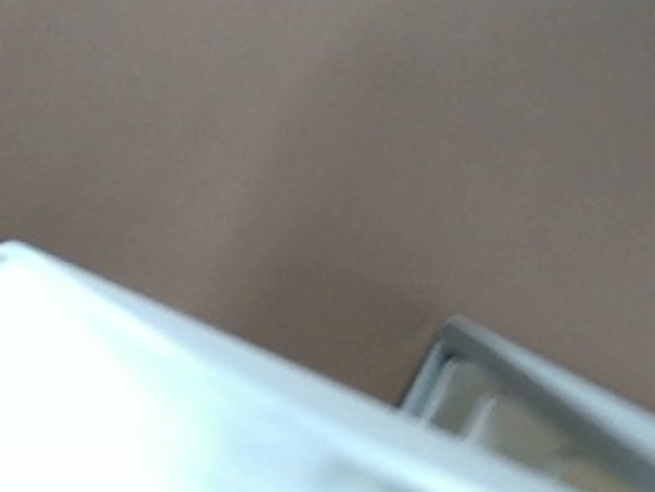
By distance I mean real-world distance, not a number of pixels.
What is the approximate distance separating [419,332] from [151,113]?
0.16 meters

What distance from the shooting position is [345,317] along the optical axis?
474 millimetres

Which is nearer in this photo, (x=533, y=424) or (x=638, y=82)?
(x=533, y=424)

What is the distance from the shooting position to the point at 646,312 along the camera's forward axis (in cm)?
49.7

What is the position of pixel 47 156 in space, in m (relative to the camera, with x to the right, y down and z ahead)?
(-0.126, -0.040, 0.442)

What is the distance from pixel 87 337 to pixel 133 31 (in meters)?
0.25

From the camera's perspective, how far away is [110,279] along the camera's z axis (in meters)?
0.45

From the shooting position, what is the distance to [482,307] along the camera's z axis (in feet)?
1.59

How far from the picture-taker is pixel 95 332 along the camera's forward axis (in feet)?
0.72

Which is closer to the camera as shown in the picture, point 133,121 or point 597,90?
point 133,121

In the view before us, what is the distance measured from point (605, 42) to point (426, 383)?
0.585 feet

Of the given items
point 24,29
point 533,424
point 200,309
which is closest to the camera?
point 533,424

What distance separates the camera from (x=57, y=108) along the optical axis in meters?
0.44

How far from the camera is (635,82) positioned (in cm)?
47.8

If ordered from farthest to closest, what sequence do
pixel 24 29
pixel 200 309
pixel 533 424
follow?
pixel 200 309
pixel 24 29
pixel 533 424

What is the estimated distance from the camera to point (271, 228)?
46.2cm

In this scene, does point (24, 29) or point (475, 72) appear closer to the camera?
point (24, 29)

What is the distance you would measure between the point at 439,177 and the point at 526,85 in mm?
57

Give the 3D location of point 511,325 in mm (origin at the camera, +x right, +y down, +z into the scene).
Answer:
(89, 39, 487)

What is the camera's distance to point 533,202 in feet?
1.57

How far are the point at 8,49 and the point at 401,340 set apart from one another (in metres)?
0.22

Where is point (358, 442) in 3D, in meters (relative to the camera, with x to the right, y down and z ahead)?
(0.006, 0.039, 0.192)

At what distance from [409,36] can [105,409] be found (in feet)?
0.92
